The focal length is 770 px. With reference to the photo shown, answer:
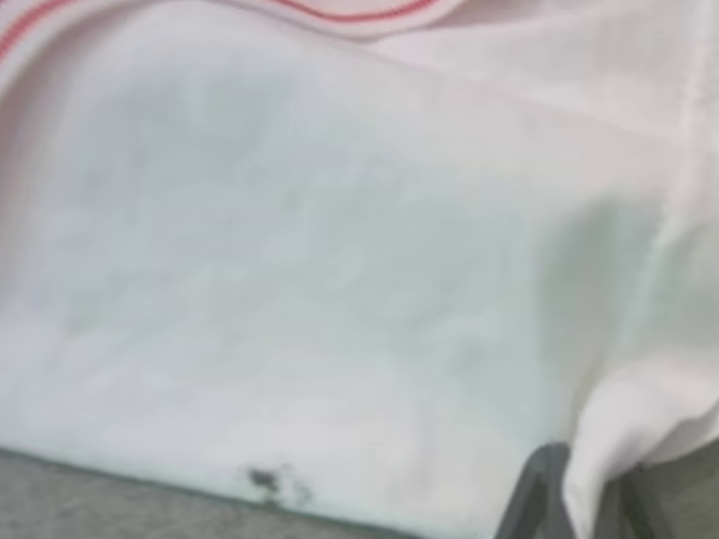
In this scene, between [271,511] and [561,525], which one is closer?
[561,525]

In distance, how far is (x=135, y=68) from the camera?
0.123m

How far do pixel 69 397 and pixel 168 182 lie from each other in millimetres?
32

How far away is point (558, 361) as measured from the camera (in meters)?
0.101

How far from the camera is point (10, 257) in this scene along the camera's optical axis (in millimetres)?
123

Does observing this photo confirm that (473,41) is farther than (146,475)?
Yes

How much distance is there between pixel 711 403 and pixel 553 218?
0.033m

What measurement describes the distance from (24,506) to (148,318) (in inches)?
1.13

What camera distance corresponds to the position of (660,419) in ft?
0.301

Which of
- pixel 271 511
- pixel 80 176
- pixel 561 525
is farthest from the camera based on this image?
pixel 80 176

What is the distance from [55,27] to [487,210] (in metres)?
0.066

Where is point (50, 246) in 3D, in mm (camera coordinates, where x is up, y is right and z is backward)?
(2, -41, -122)

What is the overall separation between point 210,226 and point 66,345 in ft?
0.083

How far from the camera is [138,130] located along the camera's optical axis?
122 millimetres

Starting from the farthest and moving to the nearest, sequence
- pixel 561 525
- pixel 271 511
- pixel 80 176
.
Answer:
pixel 80 176, pixel 271 511, pixel 561 525

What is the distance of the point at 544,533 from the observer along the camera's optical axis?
8.1 centimetres

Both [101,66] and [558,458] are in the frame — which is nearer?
[558,458]

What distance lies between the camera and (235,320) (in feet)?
0.373

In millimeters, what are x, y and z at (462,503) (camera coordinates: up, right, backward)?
(-30, 13, -97)

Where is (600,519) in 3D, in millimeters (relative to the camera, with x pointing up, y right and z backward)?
(-28, 26, -80)

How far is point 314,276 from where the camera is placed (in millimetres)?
112

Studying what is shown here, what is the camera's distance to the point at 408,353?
0.107 metres
